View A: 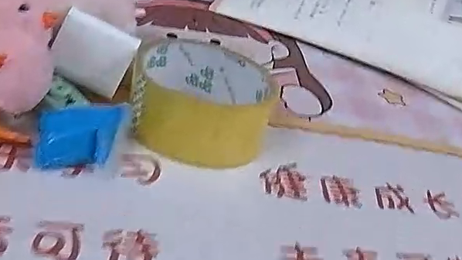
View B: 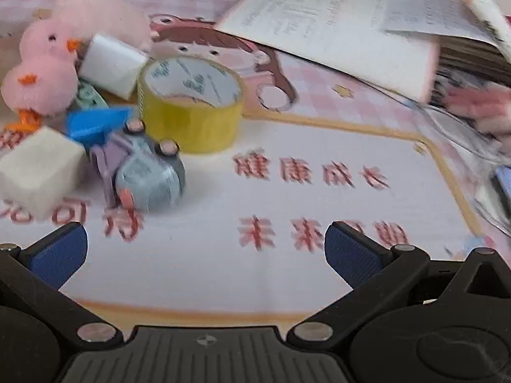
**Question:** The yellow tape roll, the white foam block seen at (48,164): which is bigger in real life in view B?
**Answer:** the yellow tape roll

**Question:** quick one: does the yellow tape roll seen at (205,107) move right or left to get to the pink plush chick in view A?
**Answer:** left

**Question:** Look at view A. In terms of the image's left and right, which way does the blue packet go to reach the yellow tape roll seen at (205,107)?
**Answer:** right

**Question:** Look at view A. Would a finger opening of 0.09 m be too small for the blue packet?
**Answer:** nope

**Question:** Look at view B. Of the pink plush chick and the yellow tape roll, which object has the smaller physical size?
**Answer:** the pink plush chick

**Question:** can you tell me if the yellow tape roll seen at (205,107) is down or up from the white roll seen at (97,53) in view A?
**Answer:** down

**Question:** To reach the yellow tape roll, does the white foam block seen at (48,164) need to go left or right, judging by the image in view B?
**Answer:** right

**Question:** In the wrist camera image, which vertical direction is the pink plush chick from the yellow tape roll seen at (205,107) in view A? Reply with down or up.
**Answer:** up

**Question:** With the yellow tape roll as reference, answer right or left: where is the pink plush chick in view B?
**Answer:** left

